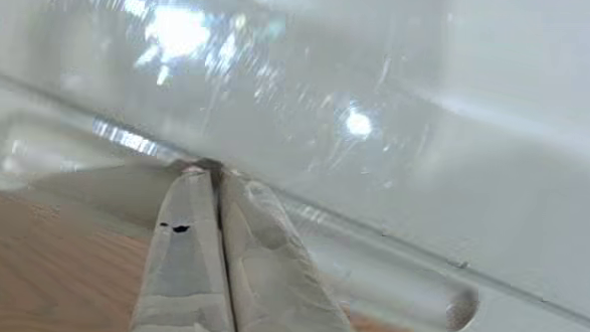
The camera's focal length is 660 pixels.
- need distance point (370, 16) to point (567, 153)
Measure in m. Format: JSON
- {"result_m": 0.067}
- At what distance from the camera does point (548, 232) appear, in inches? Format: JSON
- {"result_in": 7.3}
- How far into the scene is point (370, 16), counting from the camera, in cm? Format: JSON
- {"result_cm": 15.2}
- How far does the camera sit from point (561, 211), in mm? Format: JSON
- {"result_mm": 186}
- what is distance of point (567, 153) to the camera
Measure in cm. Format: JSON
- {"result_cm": 18.3}
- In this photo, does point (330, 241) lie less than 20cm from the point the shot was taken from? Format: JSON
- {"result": true}
